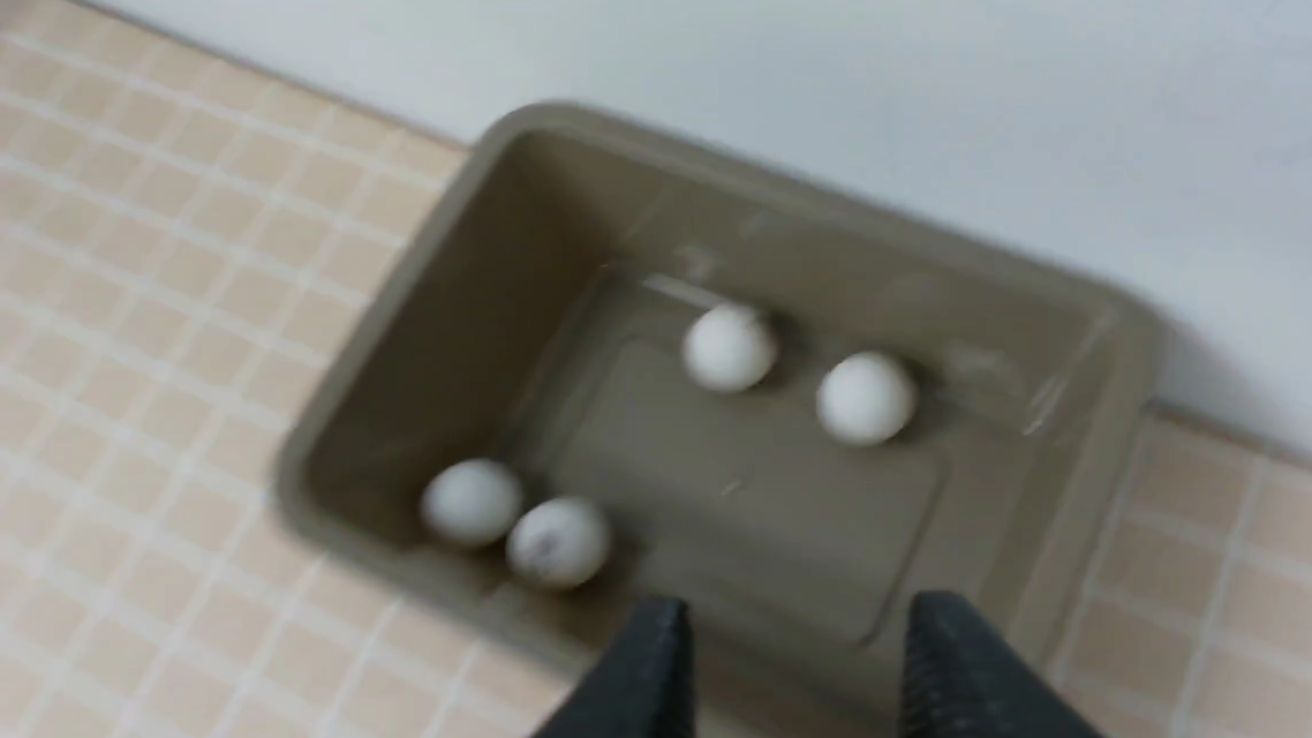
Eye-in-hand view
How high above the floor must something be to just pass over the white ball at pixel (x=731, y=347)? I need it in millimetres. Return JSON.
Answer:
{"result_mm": 46}
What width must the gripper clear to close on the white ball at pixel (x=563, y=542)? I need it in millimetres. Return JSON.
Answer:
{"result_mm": 46}
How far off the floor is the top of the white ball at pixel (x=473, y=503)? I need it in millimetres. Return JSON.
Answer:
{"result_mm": 49}
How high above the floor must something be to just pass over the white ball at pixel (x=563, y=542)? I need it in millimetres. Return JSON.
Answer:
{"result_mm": 46}
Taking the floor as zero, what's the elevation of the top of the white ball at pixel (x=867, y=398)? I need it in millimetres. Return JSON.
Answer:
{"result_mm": 42}
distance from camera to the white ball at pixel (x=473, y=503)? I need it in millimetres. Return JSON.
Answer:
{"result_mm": 455}
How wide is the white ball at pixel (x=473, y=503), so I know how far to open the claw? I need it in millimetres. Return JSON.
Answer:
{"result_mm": 41}
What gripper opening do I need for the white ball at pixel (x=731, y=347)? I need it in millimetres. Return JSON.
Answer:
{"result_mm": 43}
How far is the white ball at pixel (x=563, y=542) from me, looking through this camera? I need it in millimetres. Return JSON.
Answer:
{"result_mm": 443}
